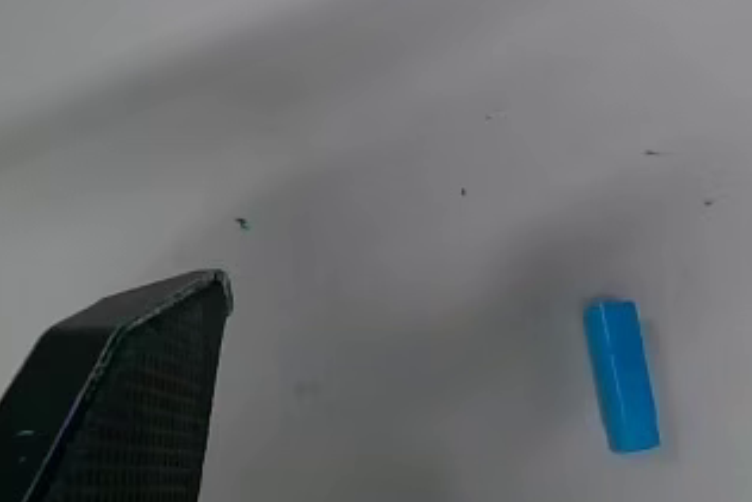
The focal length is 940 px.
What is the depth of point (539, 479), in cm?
18.6
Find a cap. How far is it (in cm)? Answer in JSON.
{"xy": [622, 374], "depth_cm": 18.9}
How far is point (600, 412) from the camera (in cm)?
19.4
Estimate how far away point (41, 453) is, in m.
0.064
